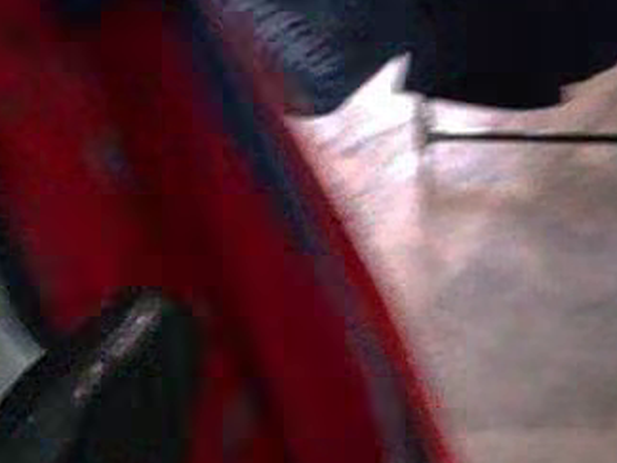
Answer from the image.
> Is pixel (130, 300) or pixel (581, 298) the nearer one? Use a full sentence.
Comparing pixel (130, 300) with pixel (581, 298), the nearer to the camera is pixel (130, 300).
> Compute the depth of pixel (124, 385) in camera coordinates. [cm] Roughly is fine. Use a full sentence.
The z-distance from the camera to pixel (124, 385) is 8 centimeters.
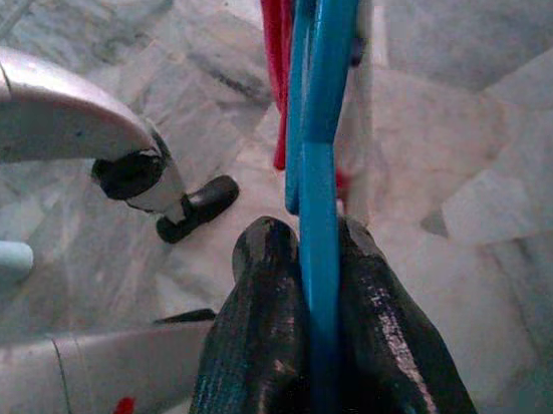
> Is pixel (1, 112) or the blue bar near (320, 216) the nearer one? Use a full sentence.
Comparing pixel (1, 112) with the blue bar near (320, 216), the nearer to the camera is the blue bar near (320, 216).
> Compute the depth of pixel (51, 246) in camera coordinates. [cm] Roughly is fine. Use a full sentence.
The z-distance from the camera to pixel (51, 246) is 81 centimeters.
